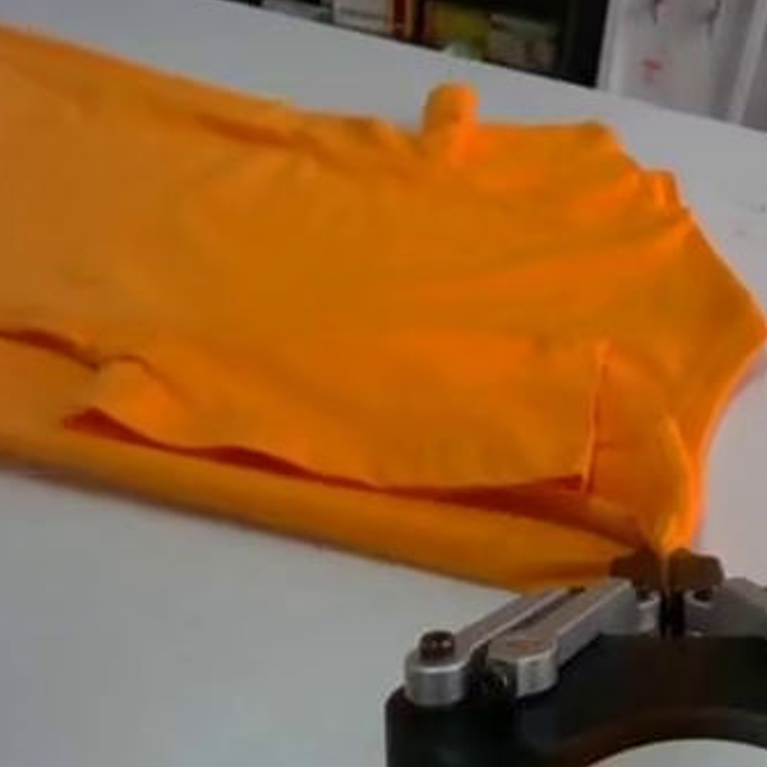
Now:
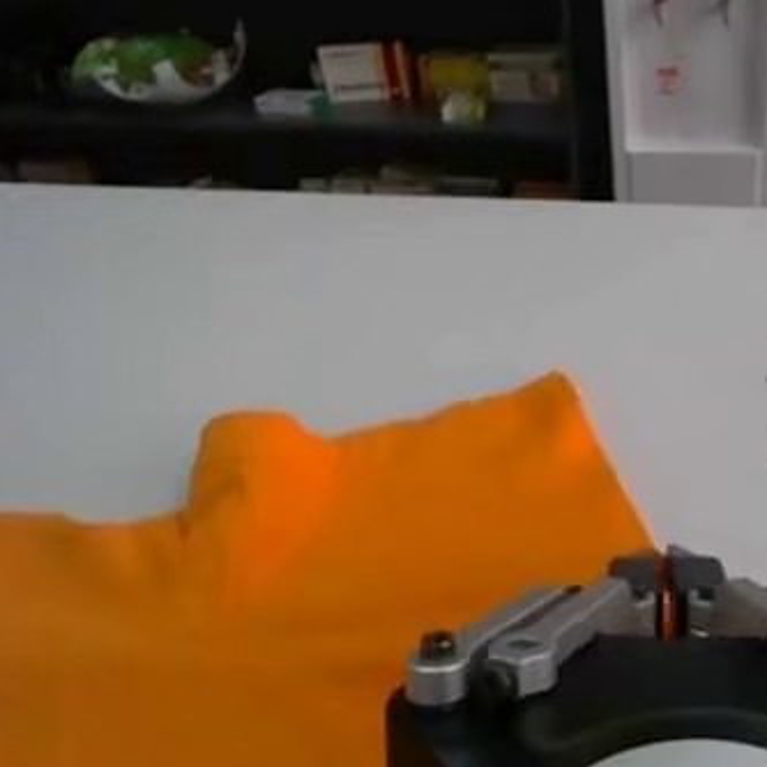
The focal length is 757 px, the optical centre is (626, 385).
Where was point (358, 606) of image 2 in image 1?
[500, 235]
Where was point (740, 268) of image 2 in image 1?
[723, 150]
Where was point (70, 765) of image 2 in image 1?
[351, 258]
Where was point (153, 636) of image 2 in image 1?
[380, 223]
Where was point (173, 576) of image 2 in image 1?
[385, 203]
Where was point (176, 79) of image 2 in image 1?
out of view
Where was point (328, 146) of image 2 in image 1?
hidden
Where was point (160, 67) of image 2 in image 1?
out of view
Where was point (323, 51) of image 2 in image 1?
out of view
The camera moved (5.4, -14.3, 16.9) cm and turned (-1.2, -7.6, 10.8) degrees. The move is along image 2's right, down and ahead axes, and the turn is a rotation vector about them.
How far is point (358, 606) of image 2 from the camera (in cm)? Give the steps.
Match in image 1: (500, 235)
Lens distortion: small
With the camera's turn undone = (500, 235) rotated by (1.2, 7.6, -10.8) degrees = (574, 238)
Shift in y = 238 - 606 = -368 px
Pixels from centre = 238 - 385 = -147 px
Depth = (focal length × move down - pixels from centre × move ahead) / shift = (757 × (-14.3) - (-147) × 16.9) / (-368) = (-10825.1 - (-2484.3)) / (-368) = -8340.8 / (-368) = 22.7 cm
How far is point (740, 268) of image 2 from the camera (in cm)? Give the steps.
Match in image 1: (723, 150)
Lens distortion: small
With the camera's turn undone = (723, 150) rotated by (1.2, 7.6, -10.8) degrees = (779, 103)
Shift in y = 103 - 268 = -165 px
Pixels from centre = 103 - 385 = -282 px
Depth = (focal length × move down - pixels from centre × move ahead) / shift = (757 × (-14.3) - (-282) × 16.9) / (-165) = (-10825.1 - (-4765.8)) / (-165) = -6059.3 / (-165) = 36.7 cm
